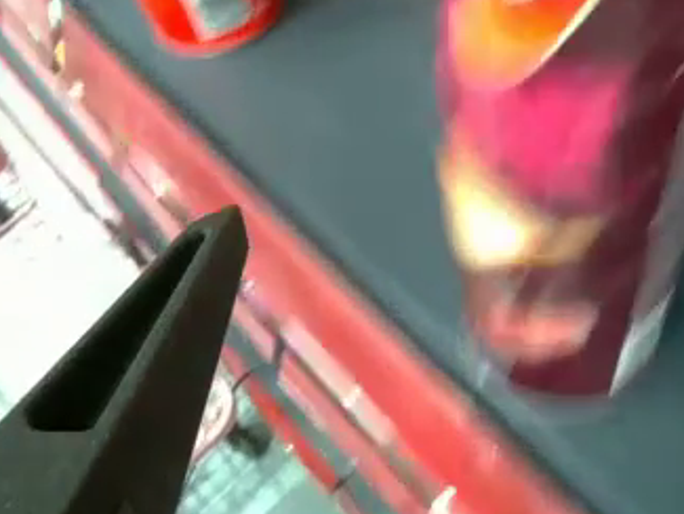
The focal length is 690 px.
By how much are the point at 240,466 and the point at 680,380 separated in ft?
3.66

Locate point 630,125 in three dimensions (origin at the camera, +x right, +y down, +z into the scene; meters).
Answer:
(0.053, -0.024, 0.120)

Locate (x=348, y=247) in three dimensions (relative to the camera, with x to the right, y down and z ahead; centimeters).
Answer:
(0.4, -0.3, 26.0)

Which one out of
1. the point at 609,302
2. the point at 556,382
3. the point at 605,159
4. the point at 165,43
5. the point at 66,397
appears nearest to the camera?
the point at 66,397

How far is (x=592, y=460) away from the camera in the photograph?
198mm

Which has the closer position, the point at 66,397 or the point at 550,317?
the point at 66,397

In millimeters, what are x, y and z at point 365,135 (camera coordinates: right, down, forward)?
(11, -50, 293)

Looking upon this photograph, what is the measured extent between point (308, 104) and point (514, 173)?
188 mm

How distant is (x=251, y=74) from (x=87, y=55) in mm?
118

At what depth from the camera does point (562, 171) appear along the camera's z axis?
5.11 inches

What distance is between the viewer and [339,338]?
10.13 inches

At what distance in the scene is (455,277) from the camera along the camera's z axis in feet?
0.80

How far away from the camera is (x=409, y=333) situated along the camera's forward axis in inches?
9.23

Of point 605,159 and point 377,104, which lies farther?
point 377,104

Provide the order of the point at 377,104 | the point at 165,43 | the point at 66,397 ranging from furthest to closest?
1. the point at 165,43
2. the point at 377,104
3. the point at 66,397

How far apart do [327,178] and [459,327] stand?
87mm

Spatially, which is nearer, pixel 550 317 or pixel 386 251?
pixel 550 317

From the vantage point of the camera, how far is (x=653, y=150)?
0.13 meters

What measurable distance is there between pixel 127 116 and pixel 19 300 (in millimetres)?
1265

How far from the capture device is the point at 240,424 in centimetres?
126.7

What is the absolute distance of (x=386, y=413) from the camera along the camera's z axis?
9.65 inches

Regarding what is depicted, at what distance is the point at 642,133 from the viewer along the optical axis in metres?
0.12

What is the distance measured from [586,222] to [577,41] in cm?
4.4
